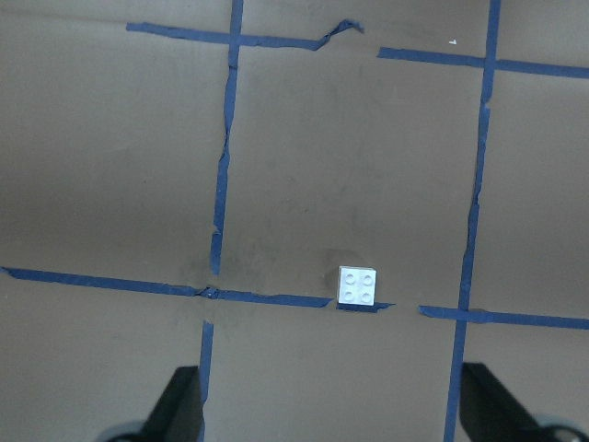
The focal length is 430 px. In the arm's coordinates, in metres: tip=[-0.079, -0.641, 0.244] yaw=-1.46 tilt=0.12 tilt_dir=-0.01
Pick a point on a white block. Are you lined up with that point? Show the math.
White block: pixel (356, 280)
Spot straight below the gripper: (306, 284)
Error right in the picture ~ 0.045 m
Error up in the picture ~ 0.006 m
Picture right, in the arm's axes = (cos(yaw), sin(yaw)) = (cos(-1.46), sin(-1.46)) = (0.111, -0.994)
Picture up, in the arm's axes = (-sin(yaw), cos(yaw)) = (0.994, 0.111)
Move = error right * picture right + error up * picture up = 0.045 * (0.111, -0.994) + 0.006 * (0.994, 0.111) = (0.011, -0.044) m
Goal = tip + move = (-0.079, -0.641) + (0.011, -0.044) = (-0.068, -0.685) m
Distance to move = sqrt(0.011**2 + (-0.044)**2) = 0.045 m
Lined up (within 0.02 m)? 0.045 >= 0.02, so no
